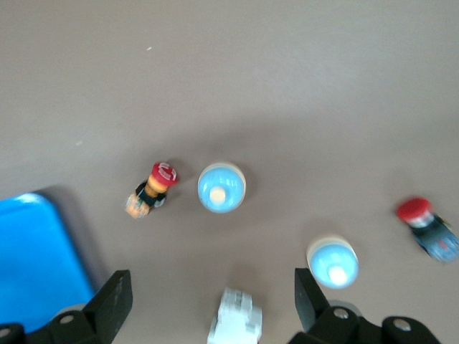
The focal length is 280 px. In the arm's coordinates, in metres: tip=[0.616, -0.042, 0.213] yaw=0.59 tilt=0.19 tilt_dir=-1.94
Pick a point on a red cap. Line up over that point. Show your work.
Red cap: pixel (150, 189)
Where the gripper would land: (245, 184)
Offset right in the image ≈ -0.125 m
Offset up in the image ≈ -0.007 m
Image right, in the arm's axes = (cos(yaw), sin(yaw)) = (cos(0.59), sin(0.59)) = (0.831, 0.556)
Image up, in the arm's axes = (-sin(yaw), cos(yaw)) = (-0.556, 0.831)
Move = offset right · image right + offset up · image up = -0.125 · (0.831, 0.556) + (-0.007) · (-0.556, 0.831) = (-0.100, -0.075) m
Target = tip + move = (0.616, -0.042) + (-0.100, -0.075) = (0.516, -0.117) m
Length of the move = √((-0.100)² + (-0.075)²) = 0.125 m
Lined up before the move (within 0.02 m)? 0.125 ≥ 0.02, so no
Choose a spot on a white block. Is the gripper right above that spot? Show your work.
White block: pixel (236, 317)
Where the gripper would land: (245, 184)
Offset right in the image ≈ -0.011 m
Offset up in the image ≈ -0.190 m
Image right, in the arm's axes = (cos(yaw), sin(yaw)) = (cos(0.59), sin(0.59)) = (0.831, 0.556)
Image up, in the arm's axes = (-sin(yaw), cos(yaw)) = (-0.556, 0.831)
Move = offset right · image right + offset up · image up = -0.011 · (0.831, 0.556) + (-0.190) · (-0.556, 0.831) = (0.096, -0.164) m
Target = tip + move = (0.616, -0.042) + (0.096, -0.164) = (0.712, -0.206) m
Length of the move = √(0.096² + (-0.164)²) = 0.190 m
Lined up (within 0.02 m)? 0.190 ≥ 0.02, so no
